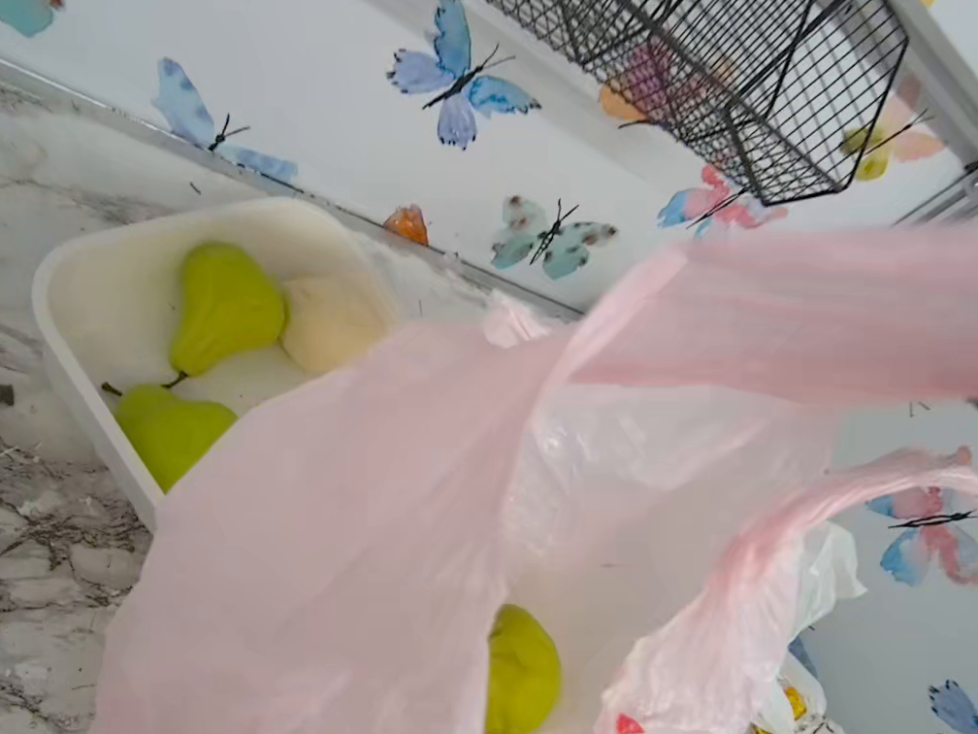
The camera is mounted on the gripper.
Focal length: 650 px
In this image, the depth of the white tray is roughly 43 cm.
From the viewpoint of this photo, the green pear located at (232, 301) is 44 cm away.
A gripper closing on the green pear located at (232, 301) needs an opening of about 7 cm.
